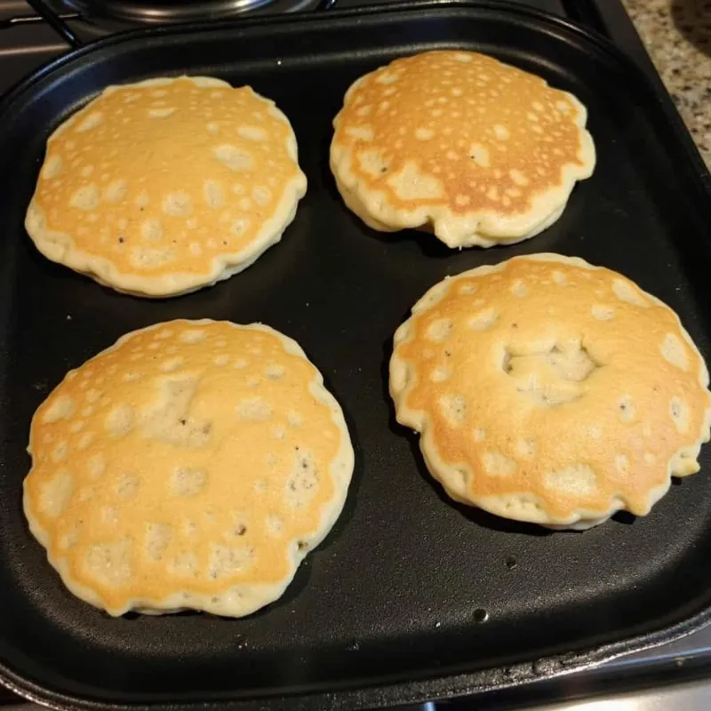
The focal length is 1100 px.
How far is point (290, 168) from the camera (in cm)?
44.2
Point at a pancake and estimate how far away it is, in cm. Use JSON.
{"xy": [187, 469], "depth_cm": 37.5}
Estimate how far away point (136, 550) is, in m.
0.367
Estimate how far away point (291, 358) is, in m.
0.405
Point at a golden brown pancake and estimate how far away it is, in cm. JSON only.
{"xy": [167, 186], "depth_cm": 42.5}
